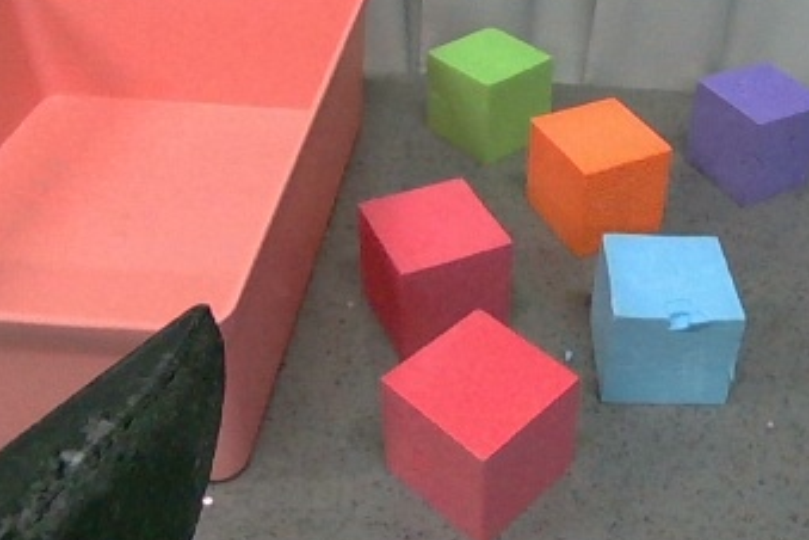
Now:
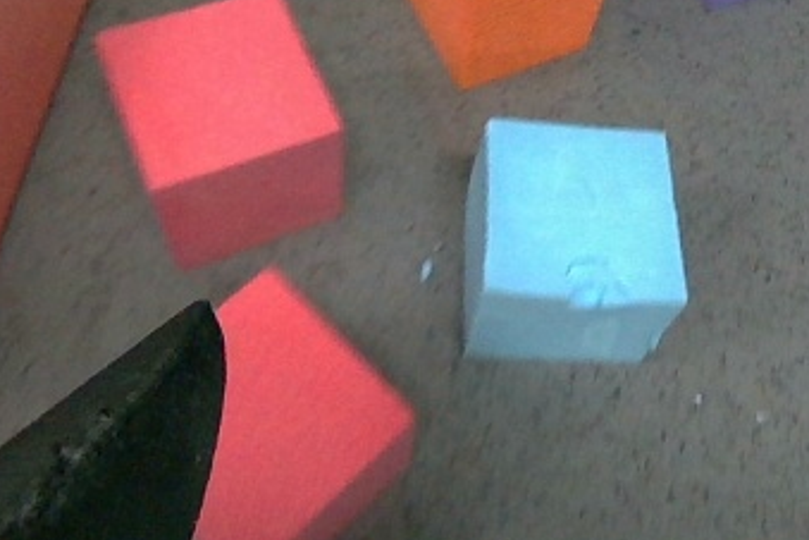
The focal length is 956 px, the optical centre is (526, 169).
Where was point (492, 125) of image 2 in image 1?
[606, 238]
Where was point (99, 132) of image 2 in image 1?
[341, 290]
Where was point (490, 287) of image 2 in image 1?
[618, 316]
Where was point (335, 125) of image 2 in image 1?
[509, 240]
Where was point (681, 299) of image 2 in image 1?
[742, 320]
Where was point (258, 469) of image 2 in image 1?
[490, 401]
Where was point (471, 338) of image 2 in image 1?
[604, 389]
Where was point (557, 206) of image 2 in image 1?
[653, 275]
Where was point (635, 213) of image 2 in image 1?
[705, 277]
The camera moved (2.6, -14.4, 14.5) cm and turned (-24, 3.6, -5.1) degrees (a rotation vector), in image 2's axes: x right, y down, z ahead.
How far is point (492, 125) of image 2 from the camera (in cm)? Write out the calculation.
Same point in image 1: (606, 238)
Lens distortion: small
Corrected for the turn = (606, 238) rotated by (24, -3.6, 5.1) degrees = (560, -171)
Disparity in y = -171 − 125 = -296 px
Pixels from centre = -171 − 169 = -340 px
Depth = (focal length × move down − pixels from centre × move ahead) ÷ disparity = (956 × (-14.4) − (-340) × 14.5) ÷ (-296) = (-13766.4 − (-4930)) ÷ (-296) = -8836.4 ÷ (-296) = 29.9 cm
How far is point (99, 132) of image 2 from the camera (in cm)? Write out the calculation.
Same point in image 1: (341, 290)
Lens distortion: small
Corrected for the turn = (341, 290) rotated by (24, -3.6, 5.1) degrees = (276, -142)
Disparity in y = -142 − 132 = -274 px
Pixels from centre = -142 − 169 = -311 px
Depth = (focal length × move down − pixels from centre × move ahead) ÷ disparity = (956 × (-14.4) − (-311) × 14.5) ÷ (-274) = (-13766.4 − (-4509.5)) ÷ (-274) = -9256.9 ÷ (-274) = 33.8 cm
